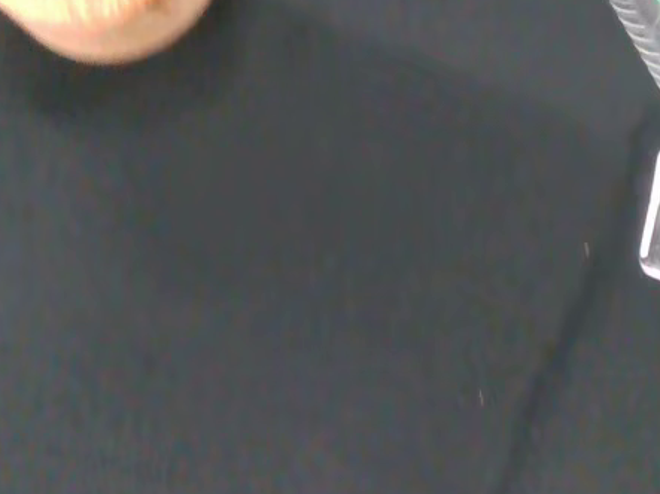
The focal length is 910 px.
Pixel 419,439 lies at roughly 0.291 metres from the camera.
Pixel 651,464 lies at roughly 0.283 metres from the camera.
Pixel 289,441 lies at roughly 0.295 metres from the camera.
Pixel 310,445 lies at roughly 0.294 metres from the camera.
